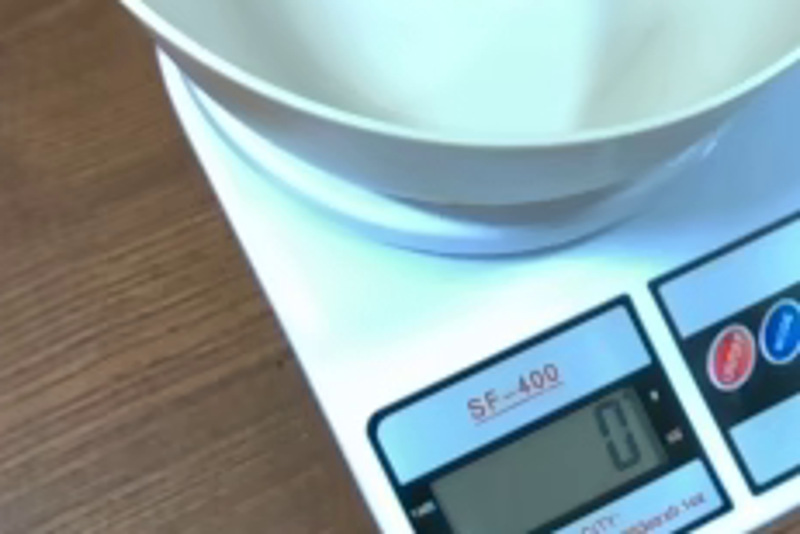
### Determine whether the display is narrower than 0.9 cm.
(A) No
(B) Yes
(A) No

### For this image, determine the depth of the display.
(A) 83 cm
(B) 46 cm
(C) 26 cm
(C) 26 cm

### Okay, and how long is the display?
(A) 11 cm
(B) 5 cm
(B) 5 cm

